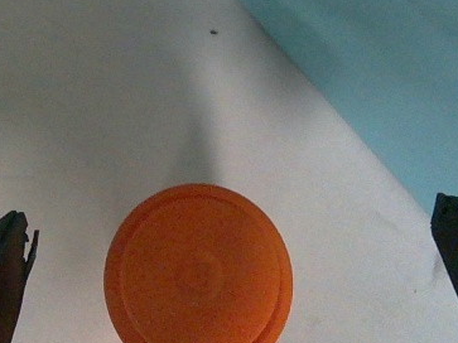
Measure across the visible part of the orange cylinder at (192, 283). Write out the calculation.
Physical span ≈ 4.4 cm
Edges: (104, 283), (292, 283)
Span in pixels = 292 - 104 = 188 px
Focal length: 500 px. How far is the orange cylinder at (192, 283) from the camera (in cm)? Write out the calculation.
Depth = focal length × physical span / span in pixels = 500 × 4.4 / 188 = 11.7 cm
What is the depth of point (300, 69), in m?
0.233
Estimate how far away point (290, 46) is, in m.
0.225
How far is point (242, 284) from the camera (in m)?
0.117
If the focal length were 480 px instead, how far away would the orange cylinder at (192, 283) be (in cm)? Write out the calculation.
Depth = focal length × physical span / span in pixels = 480 × 4.4 / 188 = 11.2 cm
